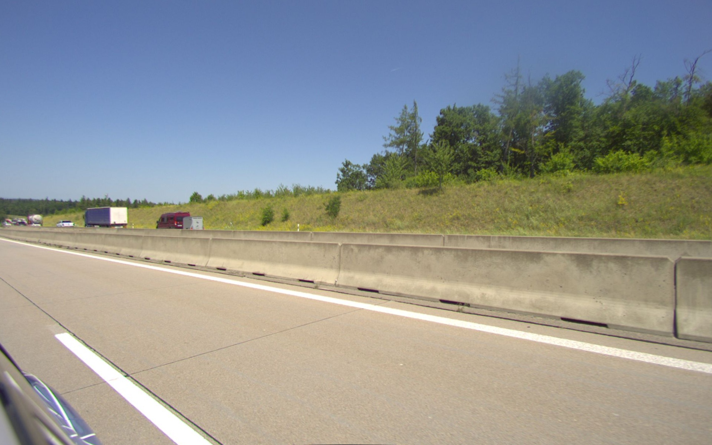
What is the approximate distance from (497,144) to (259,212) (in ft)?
145

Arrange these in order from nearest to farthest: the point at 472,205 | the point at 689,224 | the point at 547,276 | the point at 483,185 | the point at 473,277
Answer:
the point at 547,276 → the point at 473,277 → the point at 689,224 → the point at 472,205 → the point at 483,185

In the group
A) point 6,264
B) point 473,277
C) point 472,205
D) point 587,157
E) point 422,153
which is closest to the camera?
point 473,277

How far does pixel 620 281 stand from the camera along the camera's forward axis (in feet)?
16.9

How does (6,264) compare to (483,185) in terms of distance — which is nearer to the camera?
(6,264)

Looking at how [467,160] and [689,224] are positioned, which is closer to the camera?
[689,224]

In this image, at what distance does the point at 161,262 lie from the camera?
1410 cm

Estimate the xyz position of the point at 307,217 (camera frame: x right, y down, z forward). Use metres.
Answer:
(-5.63, -0.42, 49.01)

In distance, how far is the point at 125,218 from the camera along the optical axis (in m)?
61.6

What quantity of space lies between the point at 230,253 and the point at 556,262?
929 cm

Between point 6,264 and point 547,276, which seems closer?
point 547,276

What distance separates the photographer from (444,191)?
130ft

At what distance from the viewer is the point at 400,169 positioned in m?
48.8

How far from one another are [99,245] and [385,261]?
1998 centimetres

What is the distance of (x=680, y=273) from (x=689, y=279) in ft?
0.37

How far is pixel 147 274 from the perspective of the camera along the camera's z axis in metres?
11.3

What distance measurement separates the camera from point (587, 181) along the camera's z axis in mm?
31488

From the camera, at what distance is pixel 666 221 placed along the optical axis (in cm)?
2397

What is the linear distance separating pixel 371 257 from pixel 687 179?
30625mm

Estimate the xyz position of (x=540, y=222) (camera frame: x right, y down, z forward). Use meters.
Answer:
(15.00, 0.07, 29.28)

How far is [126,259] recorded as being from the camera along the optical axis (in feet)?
56.3

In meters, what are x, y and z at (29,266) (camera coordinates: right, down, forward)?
(-12.29, 1.70, 14.15)

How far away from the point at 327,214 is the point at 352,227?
7.00m
